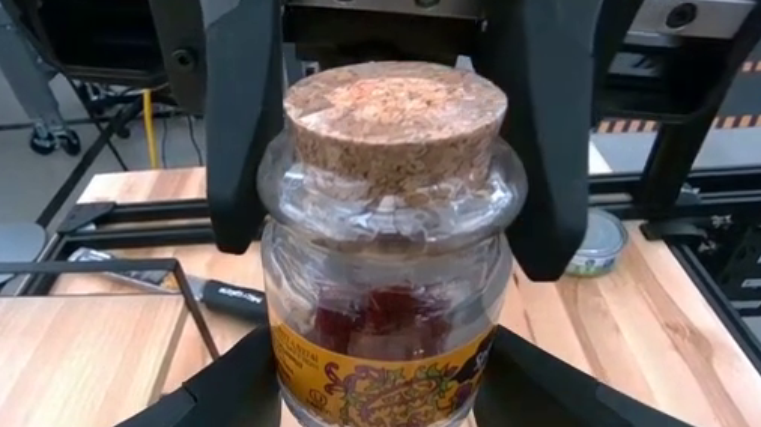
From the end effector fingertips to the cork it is 6.2 cm.
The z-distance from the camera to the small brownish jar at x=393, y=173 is 5.8 cm.
